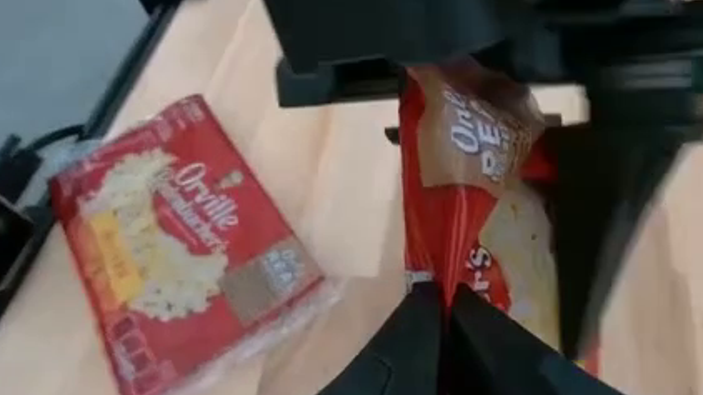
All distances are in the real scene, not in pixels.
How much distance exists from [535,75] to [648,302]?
154 mm

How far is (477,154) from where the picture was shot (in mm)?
110

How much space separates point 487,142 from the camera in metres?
0.11

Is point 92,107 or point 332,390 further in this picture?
point 92,107

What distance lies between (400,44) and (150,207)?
0.24 meters

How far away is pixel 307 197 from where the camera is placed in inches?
11.89

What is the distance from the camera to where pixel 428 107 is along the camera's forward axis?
0.11 metres

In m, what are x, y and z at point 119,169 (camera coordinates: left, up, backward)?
(0.133, 0.016, -0.322)

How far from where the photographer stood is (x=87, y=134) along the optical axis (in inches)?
14.28

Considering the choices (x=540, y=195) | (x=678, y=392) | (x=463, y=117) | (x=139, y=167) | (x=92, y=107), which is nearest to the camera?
(x=463, y=117)

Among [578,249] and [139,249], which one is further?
[139,249]

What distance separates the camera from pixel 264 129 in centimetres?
34.0

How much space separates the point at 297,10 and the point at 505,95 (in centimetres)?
5.4

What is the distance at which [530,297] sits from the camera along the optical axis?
129mm

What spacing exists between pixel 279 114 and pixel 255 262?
11.5 centimetres

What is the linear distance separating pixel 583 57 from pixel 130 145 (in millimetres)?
277

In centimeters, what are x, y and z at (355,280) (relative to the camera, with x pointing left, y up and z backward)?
(-0.3, -4.1, -26.6)

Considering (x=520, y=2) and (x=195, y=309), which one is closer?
(x=520, y=2)

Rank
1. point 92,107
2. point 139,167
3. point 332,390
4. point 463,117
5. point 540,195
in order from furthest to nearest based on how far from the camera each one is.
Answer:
point 92,107
point 139,167
point 540,195
point 463,117
point 332,390

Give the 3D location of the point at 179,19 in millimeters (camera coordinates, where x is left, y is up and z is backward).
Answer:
(132, 137, -429)

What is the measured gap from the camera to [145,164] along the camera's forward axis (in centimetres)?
31.9

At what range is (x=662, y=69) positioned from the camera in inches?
4.39
